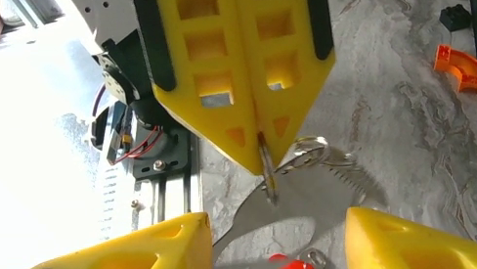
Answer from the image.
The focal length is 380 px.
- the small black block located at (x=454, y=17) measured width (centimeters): 4.0
